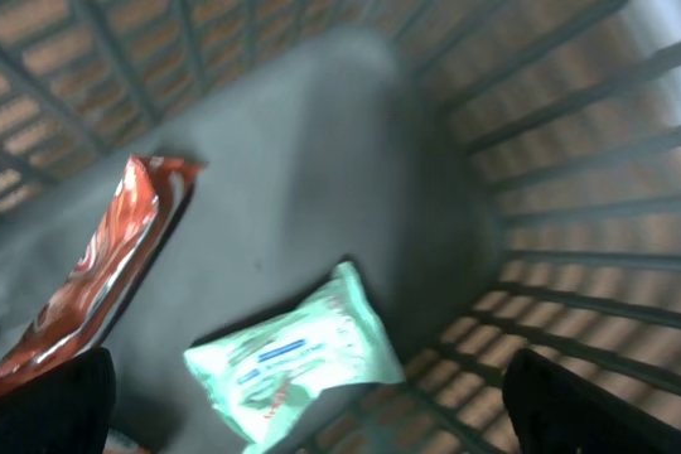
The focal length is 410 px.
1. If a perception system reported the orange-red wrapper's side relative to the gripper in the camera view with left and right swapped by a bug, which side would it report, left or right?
right
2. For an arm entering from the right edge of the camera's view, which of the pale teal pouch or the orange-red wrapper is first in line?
the pale teal pouch
